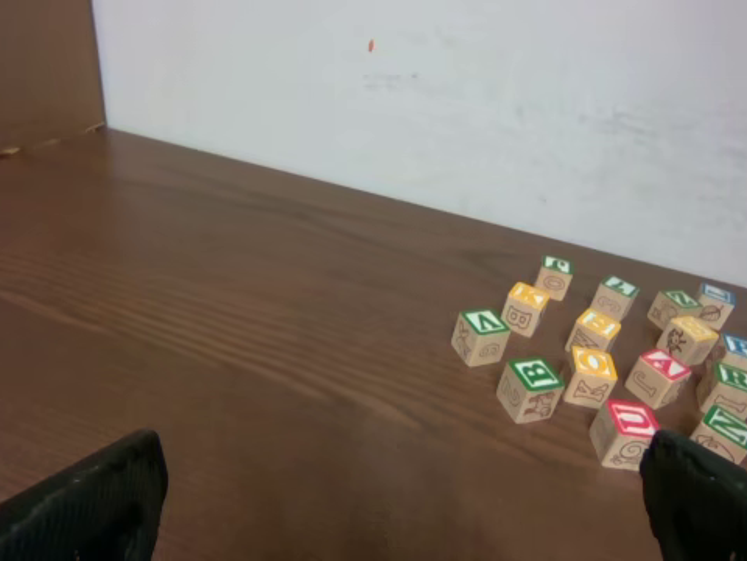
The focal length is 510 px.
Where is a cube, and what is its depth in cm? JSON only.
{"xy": [623, 427], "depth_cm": 30.9}
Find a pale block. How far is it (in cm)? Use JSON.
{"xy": [657, 376], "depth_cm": 36.7}
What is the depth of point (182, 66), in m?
0.618
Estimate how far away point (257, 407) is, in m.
0.314
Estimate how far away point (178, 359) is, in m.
0.336
